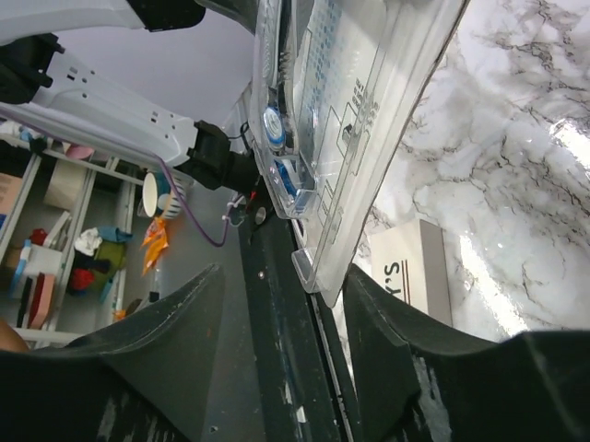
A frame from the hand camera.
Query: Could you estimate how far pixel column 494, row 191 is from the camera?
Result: 30.1 centimeters
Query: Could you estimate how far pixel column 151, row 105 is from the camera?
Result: 50.0 centimeters
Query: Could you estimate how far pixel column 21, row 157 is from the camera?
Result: 236.5 centimeters
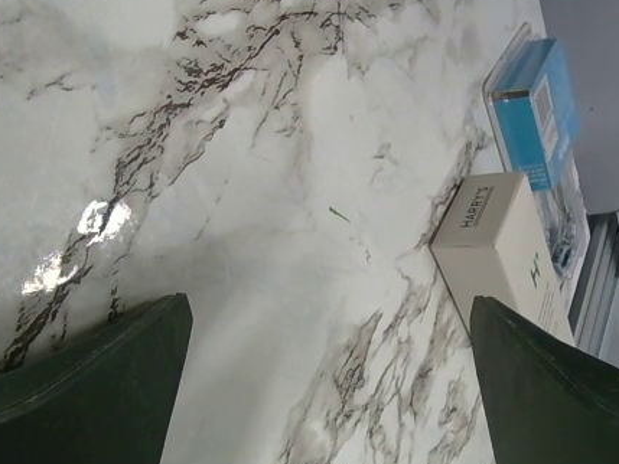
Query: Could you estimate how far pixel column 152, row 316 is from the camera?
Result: 12.9 centimeters
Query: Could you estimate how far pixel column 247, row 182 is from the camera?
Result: 17.8 centimeters
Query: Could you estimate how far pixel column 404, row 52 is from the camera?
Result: 25.1 centimeters
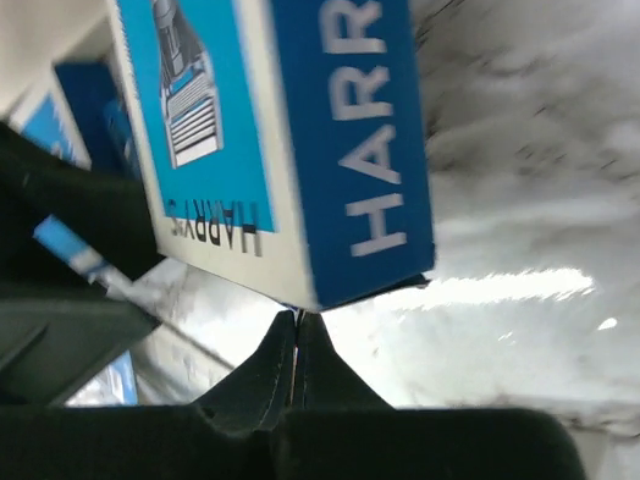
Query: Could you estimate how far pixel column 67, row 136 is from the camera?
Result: 28.0 centimeters
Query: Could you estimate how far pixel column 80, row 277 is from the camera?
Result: 24.6 centimeters
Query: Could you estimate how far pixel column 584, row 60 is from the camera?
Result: 14.1 centimeters
